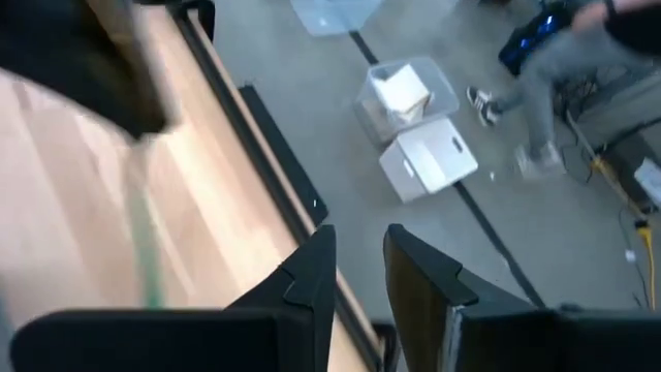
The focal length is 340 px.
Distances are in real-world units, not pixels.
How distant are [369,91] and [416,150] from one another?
384 millimetres

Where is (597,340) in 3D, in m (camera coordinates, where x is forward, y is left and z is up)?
(0.035, -0.028, -0.016)

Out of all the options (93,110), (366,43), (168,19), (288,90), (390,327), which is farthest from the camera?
(366,43)

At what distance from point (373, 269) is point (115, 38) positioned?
55.88 inches

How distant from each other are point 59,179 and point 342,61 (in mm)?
1659

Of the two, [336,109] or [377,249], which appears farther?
[336,109]

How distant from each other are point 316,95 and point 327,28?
475 mm

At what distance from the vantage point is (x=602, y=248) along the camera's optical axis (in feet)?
6.734

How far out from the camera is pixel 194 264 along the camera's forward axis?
0.438 meters

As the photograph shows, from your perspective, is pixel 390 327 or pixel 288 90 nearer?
pixel 390 327

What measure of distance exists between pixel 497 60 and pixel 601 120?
932 millimetres

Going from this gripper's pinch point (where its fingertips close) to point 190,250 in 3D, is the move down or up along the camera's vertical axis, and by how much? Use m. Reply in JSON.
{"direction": "down", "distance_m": 0.067}

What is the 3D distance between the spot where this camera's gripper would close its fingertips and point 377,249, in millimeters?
1431

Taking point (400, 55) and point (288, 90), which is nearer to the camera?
point (288, 90)

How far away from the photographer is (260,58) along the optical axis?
66.39 inches

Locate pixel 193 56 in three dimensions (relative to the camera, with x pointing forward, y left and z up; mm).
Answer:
(554, 219, 212)

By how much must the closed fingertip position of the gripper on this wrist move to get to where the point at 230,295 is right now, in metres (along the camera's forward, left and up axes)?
(0.330, 0.136, -0.125)

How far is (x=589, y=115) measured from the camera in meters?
2.456

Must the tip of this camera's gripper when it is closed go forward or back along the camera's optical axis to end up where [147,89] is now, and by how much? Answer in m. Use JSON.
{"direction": "forward", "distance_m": 0.026}

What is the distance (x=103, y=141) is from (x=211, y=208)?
16.9 cm

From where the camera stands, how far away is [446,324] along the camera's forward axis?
0.064 m

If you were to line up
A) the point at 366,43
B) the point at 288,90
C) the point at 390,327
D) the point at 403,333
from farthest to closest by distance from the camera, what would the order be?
the point at 366,43
the point at 288,90
the point at 390,327
the point at 403,333

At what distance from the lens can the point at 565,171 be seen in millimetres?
2210

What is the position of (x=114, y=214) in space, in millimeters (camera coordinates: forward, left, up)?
(425, 270, -37)

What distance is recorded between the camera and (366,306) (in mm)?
1379

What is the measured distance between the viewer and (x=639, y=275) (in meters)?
2.084

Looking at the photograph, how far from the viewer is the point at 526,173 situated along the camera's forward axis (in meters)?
2.050
